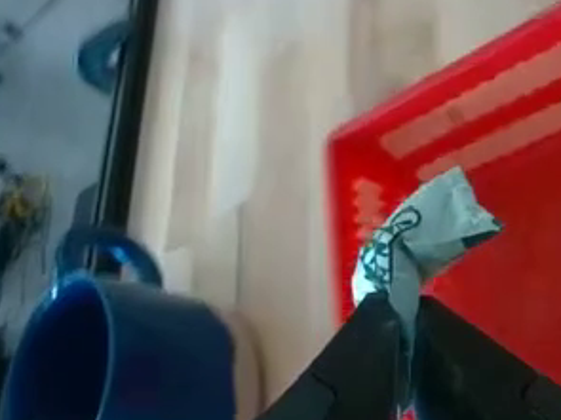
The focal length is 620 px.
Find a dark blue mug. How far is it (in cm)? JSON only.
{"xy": [120, 369], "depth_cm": 24.8}
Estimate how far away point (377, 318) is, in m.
0.094
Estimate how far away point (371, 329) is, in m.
0.089
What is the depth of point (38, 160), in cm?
292.5
